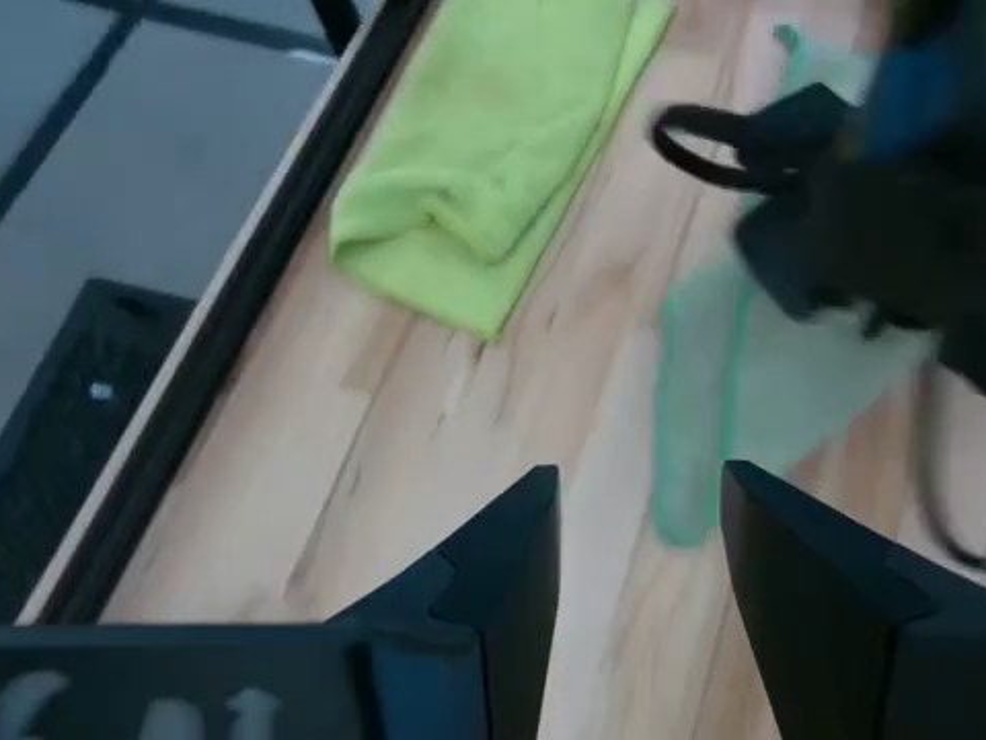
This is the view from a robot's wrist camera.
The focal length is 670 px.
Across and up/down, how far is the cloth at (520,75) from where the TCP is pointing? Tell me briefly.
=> Shift it 50 mm to the left and 96 mm up.
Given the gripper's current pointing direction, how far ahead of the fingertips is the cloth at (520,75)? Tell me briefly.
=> 420 mm or so.
